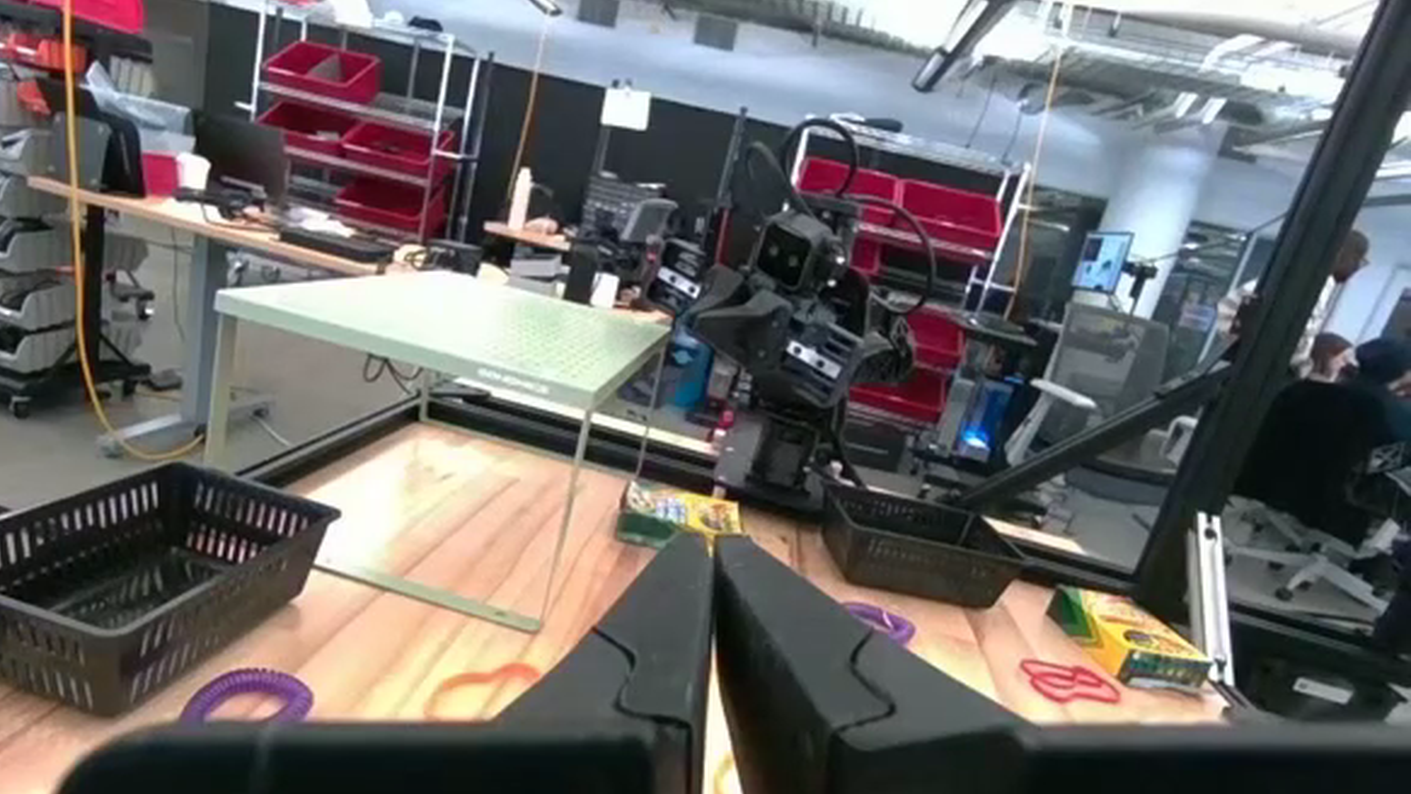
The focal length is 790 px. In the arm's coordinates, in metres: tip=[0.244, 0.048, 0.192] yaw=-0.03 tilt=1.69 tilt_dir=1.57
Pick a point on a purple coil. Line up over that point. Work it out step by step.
Purple coil: at (257, 681)
Where the gripper would land: below the image
Offset right in the image ≈ -0.160 m
Offset up in the image ≈ 0.224 m
Image right, in the arm's axes = (cos(yaw), sin(yaw)) = (cos(-0.03), sin(-0.03)) = (1.000, -0.030)
Image up, in the arm's axes = (-sin(yaw), cos(yaw)) = (0.030, 1.000)
Move = offset right × image right + offset up × image up = -0.160 × (1.000, -0.030) + 0.224 × (0.030, 1.000) = (-0.153, 0.229) m
Goal = tip + move = (0.244, 0.048) + (-0.153, 0.229) = (0.091, 0.277) m
Distance to move = √((-0.153)² + 0.229²) = 0.275 m
Lined up already (within 0.02 m)? 0.275 ≥ 0.02, so no
